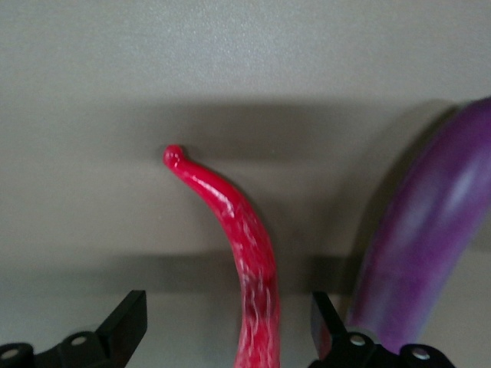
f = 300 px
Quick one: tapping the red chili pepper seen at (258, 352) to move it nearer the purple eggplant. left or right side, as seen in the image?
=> Left.
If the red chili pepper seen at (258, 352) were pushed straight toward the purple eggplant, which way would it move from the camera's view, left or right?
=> Right.
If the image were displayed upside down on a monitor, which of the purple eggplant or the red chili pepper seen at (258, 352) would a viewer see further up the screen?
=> The red chili pepper.
